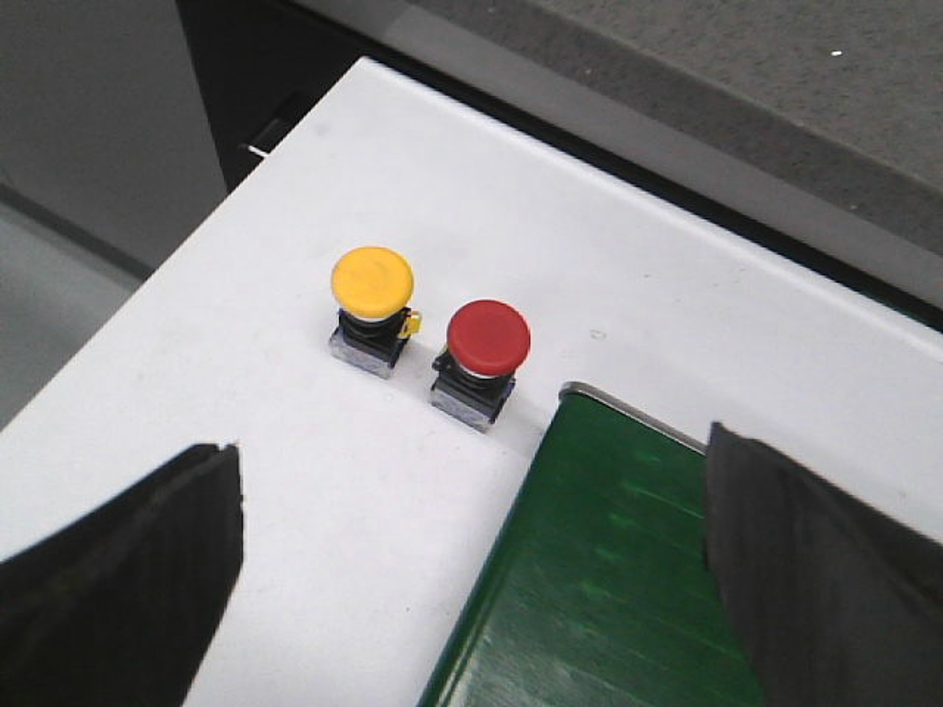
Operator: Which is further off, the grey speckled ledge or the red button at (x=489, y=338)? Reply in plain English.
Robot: The grey speckled ledge is more distant.
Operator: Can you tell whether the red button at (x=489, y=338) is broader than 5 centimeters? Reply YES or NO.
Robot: NO
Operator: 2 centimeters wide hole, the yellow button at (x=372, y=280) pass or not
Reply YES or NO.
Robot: NO
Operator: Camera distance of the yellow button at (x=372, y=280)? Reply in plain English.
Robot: The camera is 33.2 centimeters from the yellow button at (x=372, y=280).
